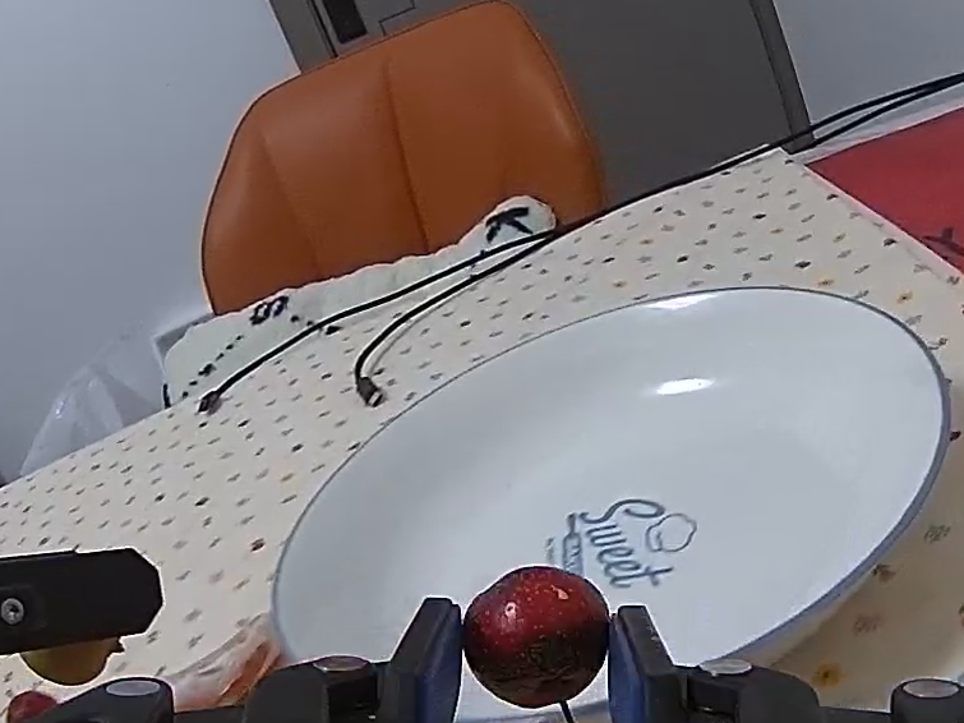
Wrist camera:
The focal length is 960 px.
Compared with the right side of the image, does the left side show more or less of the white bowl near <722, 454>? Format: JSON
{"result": "less"}
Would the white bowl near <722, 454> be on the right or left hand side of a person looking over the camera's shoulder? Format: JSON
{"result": "right"}
